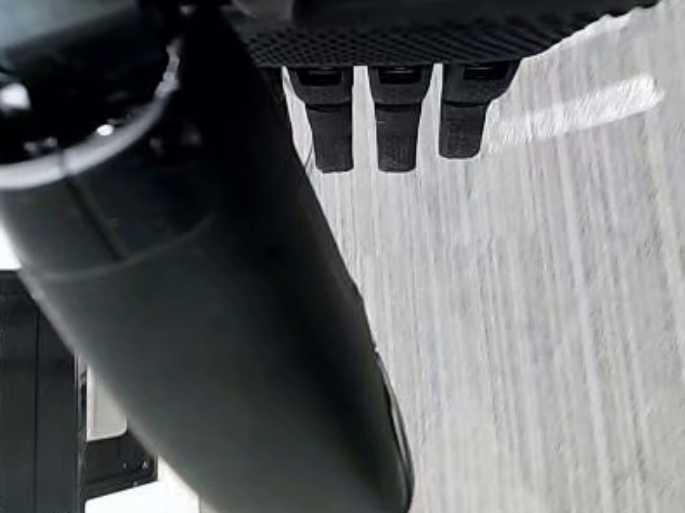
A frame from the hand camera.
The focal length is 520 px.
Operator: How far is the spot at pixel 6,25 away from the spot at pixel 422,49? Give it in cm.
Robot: approx 5.6 cm
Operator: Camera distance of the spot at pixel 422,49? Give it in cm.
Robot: Close to 8.0 cm.
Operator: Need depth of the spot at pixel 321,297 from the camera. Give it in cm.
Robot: The depth is 5.9 cm.
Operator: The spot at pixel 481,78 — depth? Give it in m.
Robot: Its depth is about 0.114 m.
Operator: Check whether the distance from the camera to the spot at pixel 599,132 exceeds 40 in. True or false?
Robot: False
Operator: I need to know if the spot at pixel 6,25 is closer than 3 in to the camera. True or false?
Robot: True
